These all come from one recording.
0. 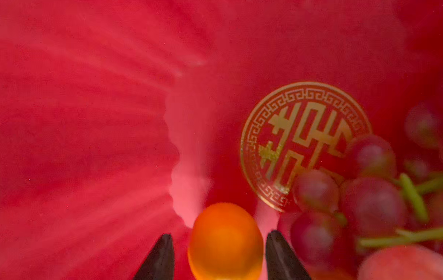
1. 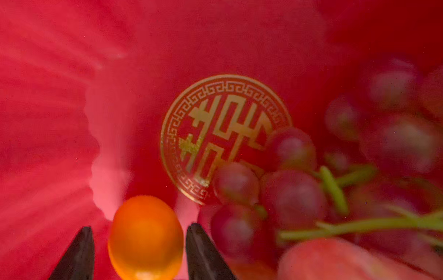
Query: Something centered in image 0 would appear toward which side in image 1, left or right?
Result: left
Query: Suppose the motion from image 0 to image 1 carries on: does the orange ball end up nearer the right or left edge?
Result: left
